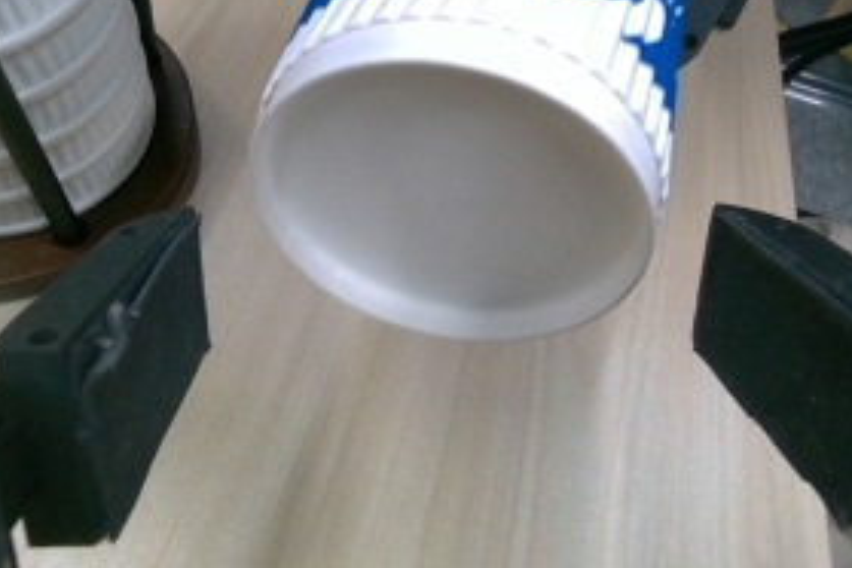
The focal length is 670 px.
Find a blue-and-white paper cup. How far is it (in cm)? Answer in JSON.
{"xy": [462, 142], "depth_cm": 8.3}
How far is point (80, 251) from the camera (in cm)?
17.3
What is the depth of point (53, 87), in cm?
14.2
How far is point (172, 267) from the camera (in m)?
0.084
